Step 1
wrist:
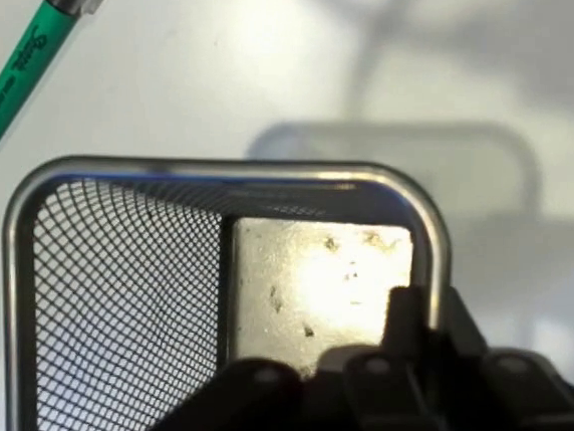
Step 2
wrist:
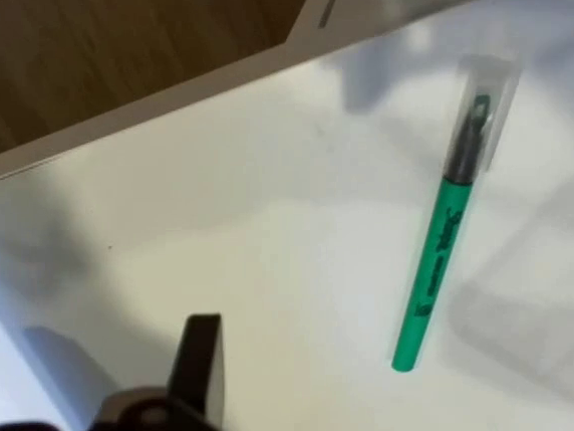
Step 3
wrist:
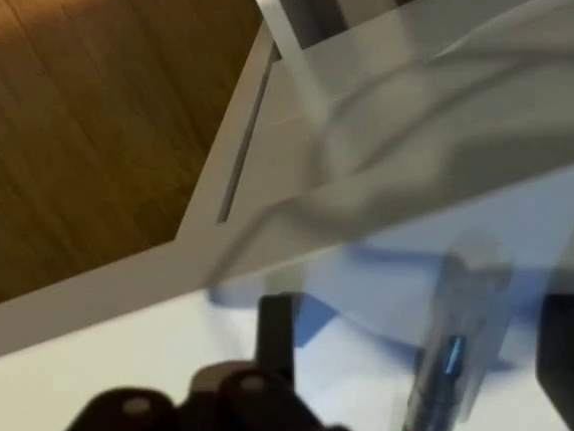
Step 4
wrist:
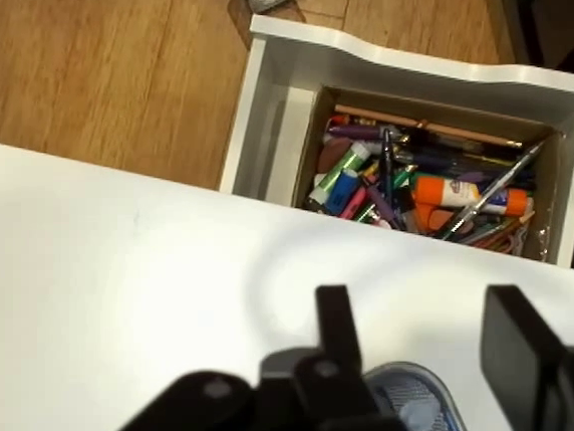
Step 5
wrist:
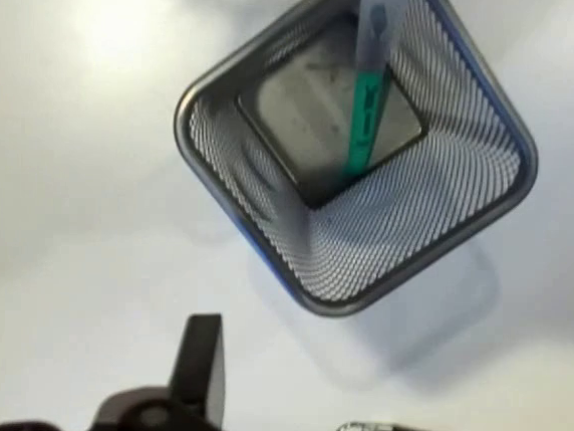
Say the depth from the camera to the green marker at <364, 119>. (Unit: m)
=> 0.355
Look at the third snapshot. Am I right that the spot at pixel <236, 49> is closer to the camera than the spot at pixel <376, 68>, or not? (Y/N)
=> N
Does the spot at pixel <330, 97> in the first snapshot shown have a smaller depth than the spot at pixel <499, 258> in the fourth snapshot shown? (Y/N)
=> Y
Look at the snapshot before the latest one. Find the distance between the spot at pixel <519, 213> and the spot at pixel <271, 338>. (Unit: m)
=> 0.409
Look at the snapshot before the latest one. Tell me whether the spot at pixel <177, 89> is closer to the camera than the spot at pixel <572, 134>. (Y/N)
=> N
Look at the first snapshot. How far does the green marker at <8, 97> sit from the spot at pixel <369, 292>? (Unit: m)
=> 0.153
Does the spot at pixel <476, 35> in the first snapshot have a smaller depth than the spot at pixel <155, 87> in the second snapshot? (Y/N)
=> Y
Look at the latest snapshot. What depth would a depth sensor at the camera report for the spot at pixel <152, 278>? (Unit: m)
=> 0.373
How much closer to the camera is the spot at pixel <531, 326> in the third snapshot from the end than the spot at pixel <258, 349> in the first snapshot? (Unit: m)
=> 0.109
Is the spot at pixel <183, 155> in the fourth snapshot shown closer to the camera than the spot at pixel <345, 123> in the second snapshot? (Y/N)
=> N
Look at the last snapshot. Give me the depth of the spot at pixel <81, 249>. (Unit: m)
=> 0.368
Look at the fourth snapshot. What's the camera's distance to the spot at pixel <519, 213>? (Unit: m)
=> 0.704
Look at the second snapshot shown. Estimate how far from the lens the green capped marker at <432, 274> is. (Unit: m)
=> 0.272
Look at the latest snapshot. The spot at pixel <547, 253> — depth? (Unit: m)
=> 0.376
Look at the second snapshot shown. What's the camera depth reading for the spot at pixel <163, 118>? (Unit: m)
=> 0.269
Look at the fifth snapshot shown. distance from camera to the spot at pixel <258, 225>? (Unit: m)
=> 0.261
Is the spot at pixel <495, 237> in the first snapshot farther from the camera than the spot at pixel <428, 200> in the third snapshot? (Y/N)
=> Y
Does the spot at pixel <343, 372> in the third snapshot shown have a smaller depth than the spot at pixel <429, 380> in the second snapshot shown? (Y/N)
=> Y
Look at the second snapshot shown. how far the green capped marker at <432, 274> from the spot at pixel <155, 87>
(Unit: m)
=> 0.873
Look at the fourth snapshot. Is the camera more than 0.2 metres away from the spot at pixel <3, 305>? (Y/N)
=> Y
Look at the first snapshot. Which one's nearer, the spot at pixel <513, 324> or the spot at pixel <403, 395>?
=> spot at pixel <403, 395>
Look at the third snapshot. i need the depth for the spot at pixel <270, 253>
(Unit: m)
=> 0.174
